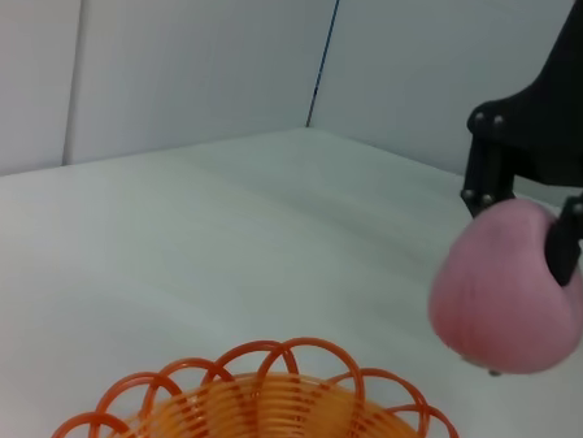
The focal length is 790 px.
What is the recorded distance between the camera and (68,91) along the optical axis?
572 mm

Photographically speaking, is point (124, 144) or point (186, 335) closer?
point (186, 335)

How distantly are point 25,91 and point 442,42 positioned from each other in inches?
17.54

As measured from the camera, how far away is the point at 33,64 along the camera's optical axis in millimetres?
536

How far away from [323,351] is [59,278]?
0.489ft

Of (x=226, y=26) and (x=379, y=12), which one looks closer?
(x=226, y=26)

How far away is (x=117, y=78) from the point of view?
1.996 feet

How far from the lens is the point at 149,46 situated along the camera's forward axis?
0.63 meters

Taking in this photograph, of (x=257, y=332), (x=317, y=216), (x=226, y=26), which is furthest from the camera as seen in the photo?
(x=226, y=26)

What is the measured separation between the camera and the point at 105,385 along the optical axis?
34.4 centimetres

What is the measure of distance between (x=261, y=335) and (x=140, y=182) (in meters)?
0.23

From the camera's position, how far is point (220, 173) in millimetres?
671

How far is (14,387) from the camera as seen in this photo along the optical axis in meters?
0.33

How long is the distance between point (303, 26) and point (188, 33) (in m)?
0.18

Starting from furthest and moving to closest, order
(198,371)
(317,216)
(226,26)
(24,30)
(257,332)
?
(226,26) → (317,216) → (24,30) → (257,332) → (198,371)

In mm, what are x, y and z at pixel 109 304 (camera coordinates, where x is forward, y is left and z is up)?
(414, 96, -45)

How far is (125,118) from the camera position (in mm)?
633

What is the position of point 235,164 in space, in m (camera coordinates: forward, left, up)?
(0.707, 0.050, 0.049)

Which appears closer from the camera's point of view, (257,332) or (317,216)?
(257,332)

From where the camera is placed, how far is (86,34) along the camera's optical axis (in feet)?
1.85

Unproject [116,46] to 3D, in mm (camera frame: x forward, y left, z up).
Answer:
(595, 130, 128)

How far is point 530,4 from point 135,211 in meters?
0.45
